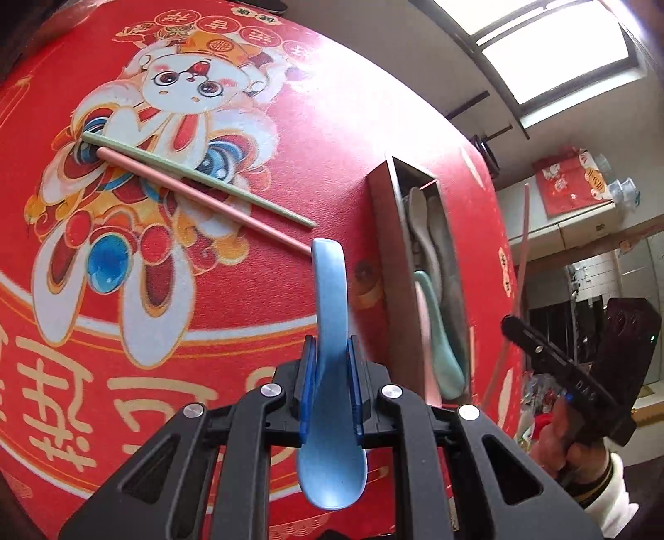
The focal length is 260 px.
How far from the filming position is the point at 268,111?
8.56 inches

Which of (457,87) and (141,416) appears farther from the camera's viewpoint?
(457,87)

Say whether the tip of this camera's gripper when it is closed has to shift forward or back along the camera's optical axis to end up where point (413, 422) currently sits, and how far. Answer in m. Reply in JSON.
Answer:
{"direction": "back", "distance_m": 0.066}

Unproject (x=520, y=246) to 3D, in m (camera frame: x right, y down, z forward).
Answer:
(1.398, -0.215, 1.485)

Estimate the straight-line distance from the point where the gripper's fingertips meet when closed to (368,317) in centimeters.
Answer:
10.1

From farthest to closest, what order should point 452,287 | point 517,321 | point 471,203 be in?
point 471,203 > point 452,287 > point 517,321

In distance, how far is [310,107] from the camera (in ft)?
0.828

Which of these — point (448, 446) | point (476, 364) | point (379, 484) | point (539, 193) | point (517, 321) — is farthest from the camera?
point (539, 193)

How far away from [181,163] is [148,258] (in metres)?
0.079

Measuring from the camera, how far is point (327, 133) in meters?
0.256

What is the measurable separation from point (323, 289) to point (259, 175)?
12.9 centimetres

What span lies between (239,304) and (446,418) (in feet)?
0.466

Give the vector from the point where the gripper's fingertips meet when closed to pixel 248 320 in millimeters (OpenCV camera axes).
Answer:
(-55, -4, 36)

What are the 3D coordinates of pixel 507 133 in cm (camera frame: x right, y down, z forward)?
(118.3, -94.5, 119.4)

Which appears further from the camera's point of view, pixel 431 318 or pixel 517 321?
pixel 431 318

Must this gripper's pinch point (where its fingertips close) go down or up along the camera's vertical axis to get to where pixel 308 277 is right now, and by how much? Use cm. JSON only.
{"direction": "up", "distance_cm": 3.4}

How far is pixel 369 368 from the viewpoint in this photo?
0.318 feet

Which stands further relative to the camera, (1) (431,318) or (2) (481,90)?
(2) (481,90)

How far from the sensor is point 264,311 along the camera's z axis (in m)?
0.174

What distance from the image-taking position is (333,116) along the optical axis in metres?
0.271

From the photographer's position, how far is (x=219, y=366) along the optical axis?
0.485 feet

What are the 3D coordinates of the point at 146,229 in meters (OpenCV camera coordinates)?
(-0.124, -0.031, 0.138)

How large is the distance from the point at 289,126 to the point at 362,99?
174mm

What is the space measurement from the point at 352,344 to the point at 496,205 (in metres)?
0.671

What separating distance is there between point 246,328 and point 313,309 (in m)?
0.055

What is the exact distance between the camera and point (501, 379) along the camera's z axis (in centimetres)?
37.3

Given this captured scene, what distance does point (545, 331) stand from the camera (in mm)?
2413
